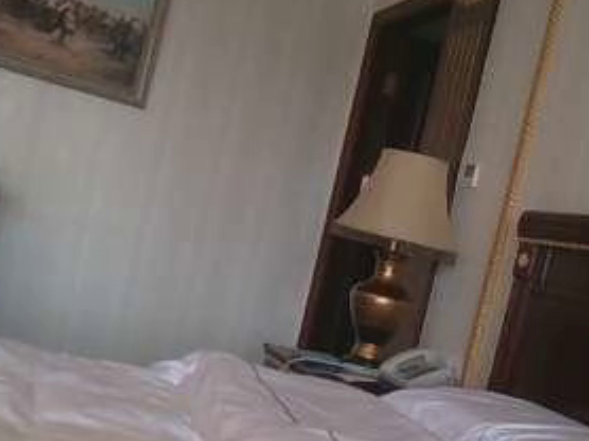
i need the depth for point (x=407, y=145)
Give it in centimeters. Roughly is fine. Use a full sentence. Seen from the camera, point (x=407, y=145) lies at a depth of 411 centimeters.
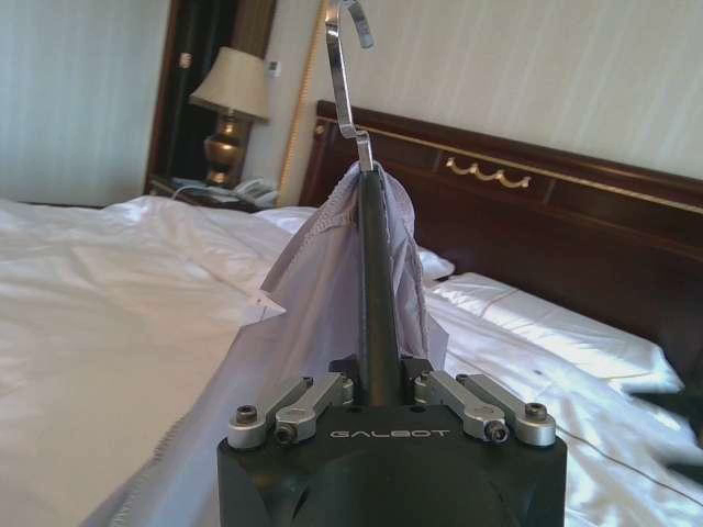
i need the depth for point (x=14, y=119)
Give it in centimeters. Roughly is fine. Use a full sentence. Seen from the camera, point (x=14, y=119) lies at a depth of 274 centimeters.
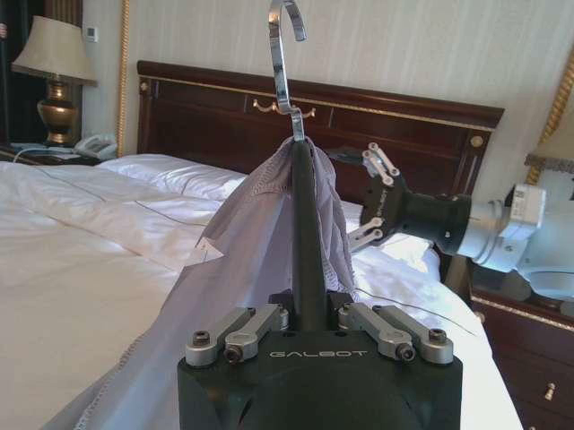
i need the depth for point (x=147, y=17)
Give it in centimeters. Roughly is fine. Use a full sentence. Seen from the camera, point (x=147, y=17) lies at a depth of 210 centimeters.
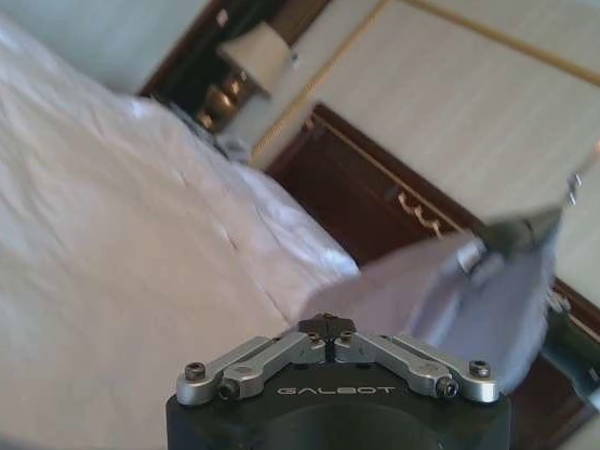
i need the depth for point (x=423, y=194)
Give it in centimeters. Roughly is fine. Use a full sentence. Seen from the camera, point (x=423, y=194) lies at a depth of 202 centimeters.
